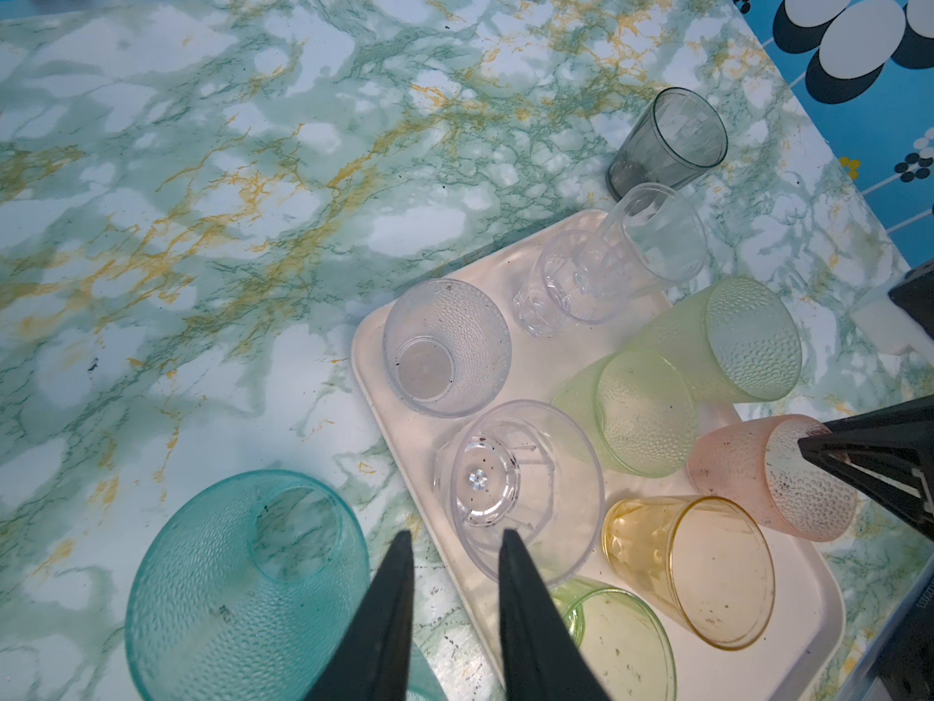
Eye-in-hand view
### Suppose a check flags an error unless the dimpled teal-blue tumbler near (249, 587) sits left of the gripper from the camera's view. Would the check pass?
yes

### Measuring the gap starting at the gripper and ending at the dimpled teal-blue tumbler near (249, 587), which direction would the ruler point, from the camera's view, right or left?
left

